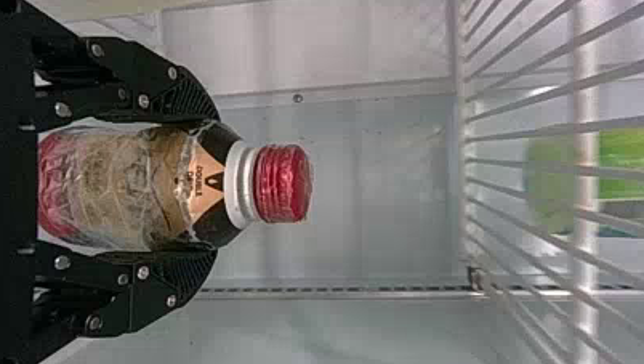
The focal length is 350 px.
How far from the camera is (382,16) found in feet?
1.034

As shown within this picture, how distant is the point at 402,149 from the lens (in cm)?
33.6

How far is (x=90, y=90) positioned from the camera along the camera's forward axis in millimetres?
112

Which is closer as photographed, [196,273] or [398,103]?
[196,273]

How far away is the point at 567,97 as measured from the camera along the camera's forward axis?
0.310 meters

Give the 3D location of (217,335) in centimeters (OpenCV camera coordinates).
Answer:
(-7.6, 11.1, 25.1)

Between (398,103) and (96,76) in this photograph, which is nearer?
(96,76)

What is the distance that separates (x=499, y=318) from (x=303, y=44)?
284 millimetres

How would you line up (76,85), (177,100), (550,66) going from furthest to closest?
(550,66), (177,100), (76,85)

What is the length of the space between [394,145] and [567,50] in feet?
0.645

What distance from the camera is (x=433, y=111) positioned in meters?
0.328

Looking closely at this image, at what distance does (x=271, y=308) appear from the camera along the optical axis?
292 millimetres

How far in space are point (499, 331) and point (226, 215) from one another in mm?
201

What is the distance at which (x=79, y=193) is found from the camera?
0.156m

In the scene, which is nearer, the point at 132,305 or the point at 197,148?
the point at 132,305

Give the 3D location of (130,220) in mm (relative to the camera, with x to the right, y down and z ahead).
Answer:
(-84, 17, 153)

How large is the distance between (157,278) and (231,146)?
6.3 centimetres

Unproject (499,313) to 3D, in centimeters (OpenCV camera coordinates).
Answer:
(13.3, 9.9, 25.6)

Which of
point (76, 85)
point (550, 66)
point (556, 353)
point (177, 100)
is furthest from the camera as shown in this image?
point (550, 66)

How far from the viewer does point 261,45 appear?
0.334 m

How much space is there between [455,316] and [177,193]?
0.218 meters

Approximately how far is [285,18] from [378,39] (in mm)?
90

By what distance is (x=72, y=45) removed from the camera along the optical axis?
10.7 cm
